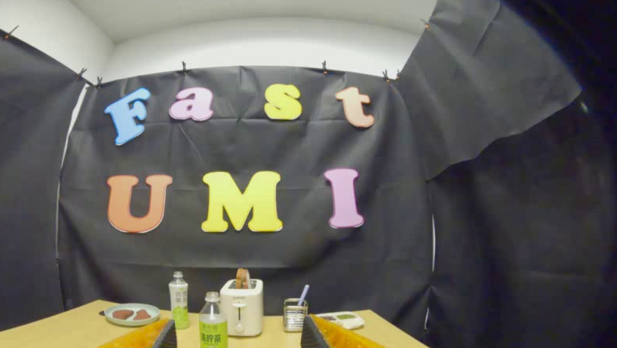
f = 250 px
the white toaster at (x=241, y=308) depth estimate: 58.0 cm
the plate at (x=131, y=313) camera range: 54.0 cm
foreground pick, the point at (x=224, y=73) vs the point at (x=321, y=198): the point at (x=321, y=198)
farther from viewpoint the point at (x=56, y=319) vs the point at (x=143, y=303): the point at (x=143, y=303)
